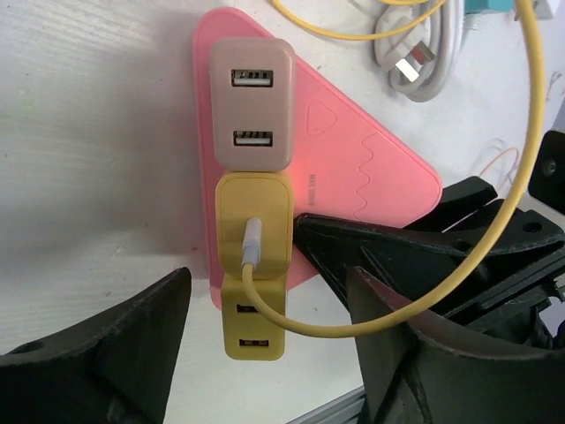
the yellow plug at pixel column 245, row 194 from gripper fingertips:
4.4 cm
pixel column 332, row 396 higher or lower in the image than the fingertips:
lower
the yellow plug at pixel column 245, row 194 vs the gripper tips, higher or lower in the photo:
higher
